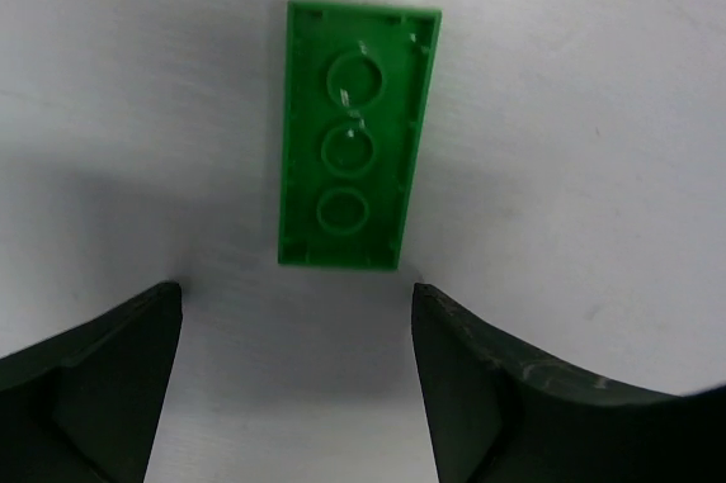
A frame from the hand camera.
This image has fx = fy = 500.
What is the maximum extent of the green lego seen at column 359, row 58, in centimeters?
Approximately 6.3 cm.
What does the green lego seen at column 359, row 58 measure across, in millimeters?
Approximately 31 mm.
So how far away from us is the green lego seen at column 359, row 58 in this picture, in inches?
Approximately 4.3 in.
